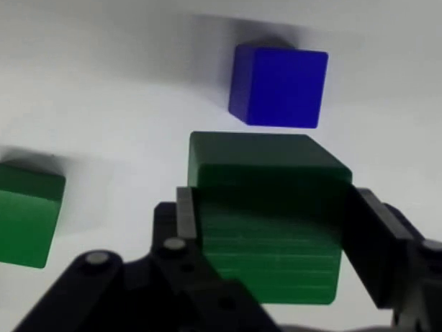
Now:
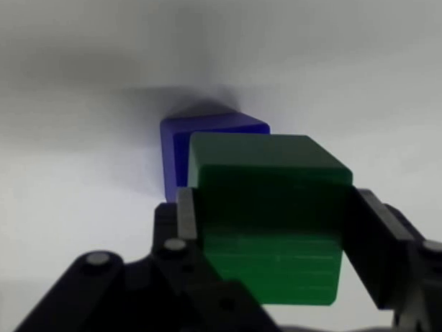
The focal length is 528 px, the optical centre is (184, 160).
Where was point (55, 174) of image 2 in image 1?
[146, 74]
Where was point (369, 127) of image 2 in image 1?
[397, 79]
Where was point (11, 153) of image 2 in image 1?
[116, 51]
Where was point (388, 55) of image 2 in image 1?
[422, 23]
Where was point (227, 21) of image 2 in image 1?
out of view
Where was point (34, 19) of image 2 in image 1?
out of view
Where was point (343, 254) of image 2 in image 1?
on the gripper
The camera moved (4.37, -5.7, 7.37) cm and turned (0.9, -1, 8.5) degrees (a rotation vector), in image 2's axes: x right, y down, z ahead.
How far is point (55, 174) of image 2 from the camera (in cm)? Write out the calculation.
Match in image 1: (146, 74)
Lens distortion: small
With the camera's turn undone = (146, 74) rotated by (-0.9, 1, -8.5) degrees = (144, 88)
Parallax in x = 144 - 55 = 89 px
Pixels from centre = 144 - 184 = -40 px
Depth = (focal length * move right - pixels from centre * move ahead) / parallax = (528 * 4.37 - (-40) * 7.37) / 89 = (2307.36 - (-294.8)) / 89 = 2602.16 / 89 = 29.2 cm
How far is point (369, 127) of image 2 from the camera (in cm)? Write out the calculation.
Match in image 1: (397, 79)
Lens distortion: small
With the camera's turn undone = (397, 79) rotated by (-0.9, 1, -8.5) degrees = (393, 56)
Parallax in y = 56 - 127 = -71 px
Pixels from centre = 56 - 160 = -104 px
Depth = (focal length * move down - pixels from centre * move ahead) / parallax = (528 * (-5.7) - (-104) * 7.37) / (-71) = (-3009.6 - (-766.48)) / (-71) = -2243.12 / (-71) = 31.6 cm
